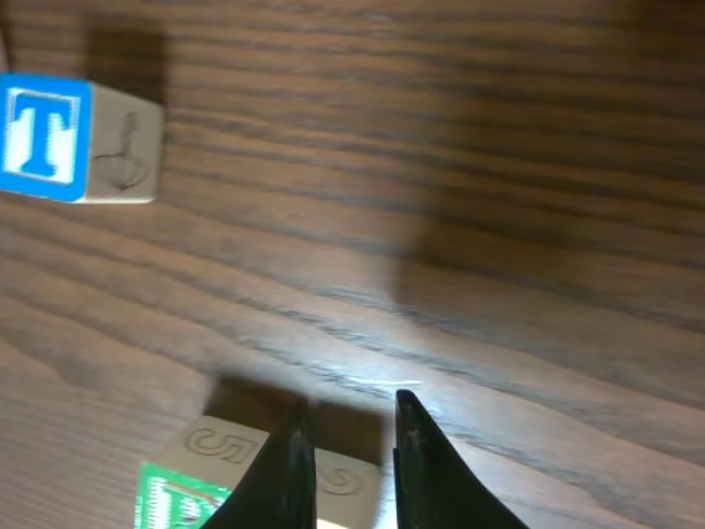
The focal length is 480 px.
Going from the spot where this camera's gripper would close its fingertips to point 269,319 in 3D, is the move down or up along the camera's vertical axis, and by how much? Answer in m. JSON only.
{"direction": "up", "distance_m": 0.018}

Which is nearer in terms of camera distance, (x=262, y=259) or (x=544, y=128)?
(x=544, y=128)

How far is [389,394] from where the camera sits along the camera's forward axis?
0.451 feet

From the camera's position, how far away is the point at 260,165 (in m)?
0.137

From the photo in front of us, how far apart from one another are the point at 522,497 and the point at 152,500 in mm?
100

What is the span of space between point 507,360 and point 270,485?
84mm

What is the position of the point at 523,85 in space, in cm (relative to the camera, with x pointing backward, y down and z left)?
(-12.0, -4.5, -4.3)

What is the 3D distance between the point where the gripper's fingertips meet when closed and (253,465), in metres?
0.029

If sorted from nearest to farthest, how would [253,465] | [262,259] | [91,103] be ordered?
[253,465]
[91,103]
[262,259]

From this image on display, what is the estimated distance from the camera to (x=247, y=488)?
0.205 feet

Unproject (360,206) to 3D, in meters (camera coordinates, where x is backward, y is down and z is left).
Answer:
(-0.132, -0.016, -0.002)

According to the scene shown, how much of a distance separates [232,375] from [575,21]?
13.5 centimetres

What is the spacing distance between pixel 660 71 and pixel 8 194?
198 millimetres

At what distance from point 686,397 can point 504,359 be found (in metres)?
0.044

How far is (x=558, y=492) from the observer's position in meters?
0.130

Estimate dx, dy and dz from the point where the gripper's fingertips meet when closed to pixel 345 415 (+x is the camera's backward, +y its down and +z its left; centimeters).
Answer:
(-4.6, 1.0, -0.1)

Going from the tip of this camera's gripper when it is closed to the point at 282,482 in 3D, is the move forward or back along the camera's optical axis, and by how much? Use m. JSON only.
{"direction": "back", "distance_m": 0.031}

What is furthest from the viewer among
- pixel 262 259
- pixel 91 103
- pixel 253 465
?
pixel 262 259

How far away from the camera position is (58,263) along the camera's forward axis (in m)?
0.158

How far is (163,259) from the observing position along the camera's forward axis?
14.9 cm

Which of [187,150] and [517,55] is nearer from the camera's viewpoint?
[517,55]

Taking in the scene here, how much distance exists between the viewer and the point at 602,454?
0.126m

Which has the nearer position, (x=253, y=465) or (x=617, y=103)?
(x=253, y=465)

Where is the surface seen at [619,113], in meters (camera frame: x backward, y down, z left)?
(-0.116, -0.036, -0.064)

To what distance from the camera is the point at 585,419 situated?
4.95 inches

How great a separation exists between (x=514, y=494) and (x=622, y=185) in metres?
0.087

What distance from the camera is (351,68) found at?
128mm
